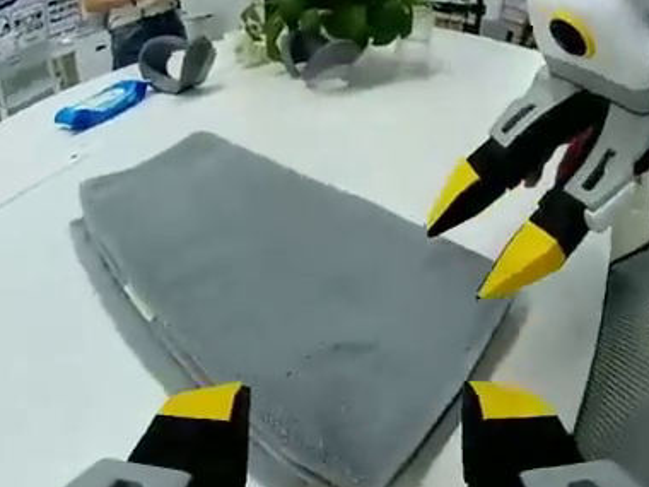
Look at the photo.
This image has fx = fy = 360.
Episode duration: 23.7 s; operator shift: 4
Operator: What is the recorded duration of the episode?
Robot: 23.7 s
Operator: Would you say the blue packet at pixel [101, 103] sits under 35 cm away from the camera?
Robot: No
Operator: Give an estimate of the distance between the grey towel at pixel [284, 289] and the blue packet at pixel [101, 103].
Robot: About 55 cm
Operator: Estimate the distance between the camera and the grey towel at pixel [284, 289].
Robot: About 22 cm
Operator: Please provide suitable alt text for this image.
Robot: A folded grey cloth lies on a white table, surrounded by robotic grippers with yellow-tipped fingers.
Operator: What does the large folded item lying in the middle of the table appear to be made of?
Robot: It appears to be made of a soft grey fabric.
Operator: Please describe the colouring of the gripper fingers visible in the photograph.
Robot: The fingers are black with bright yellow tips.
